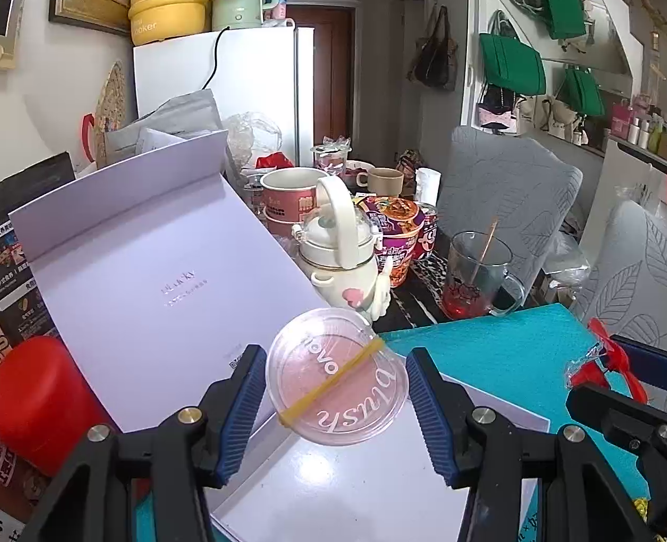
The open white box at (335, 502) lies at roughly twenty-two centimetres from the camera.
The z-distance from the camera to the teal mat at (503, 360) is thirty-five centimetres.
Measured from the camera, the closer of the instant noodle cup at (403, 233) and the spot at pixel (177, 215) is the spot at pixel (177, 215).
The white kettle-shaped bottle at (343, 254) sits thirty-one centimetres from the camera.
